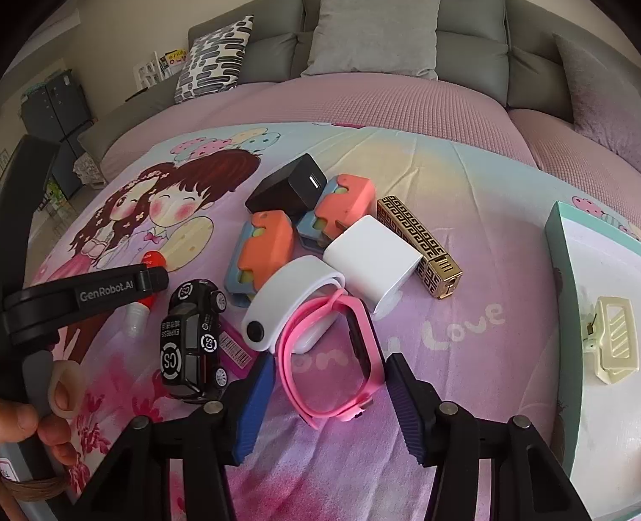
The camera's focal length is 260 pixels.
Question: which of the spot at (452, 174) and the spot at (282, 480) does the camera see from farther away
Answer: The spot at (452, 174)

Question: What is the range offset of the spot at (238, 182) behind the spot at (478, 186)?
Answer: 5.0 cm

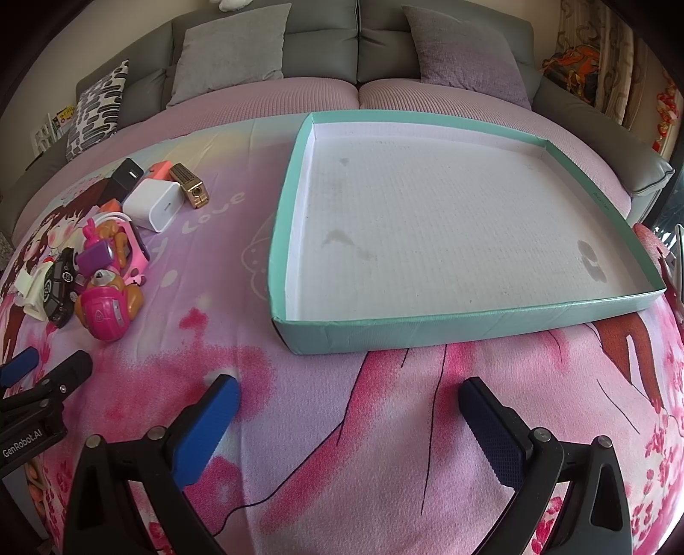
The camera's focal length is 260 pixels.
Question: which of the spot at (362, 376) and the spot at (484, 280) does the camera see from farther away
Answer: The spot at (484, 280)

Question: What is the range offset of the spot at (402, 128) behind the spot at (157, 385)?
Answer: 12.1 cm

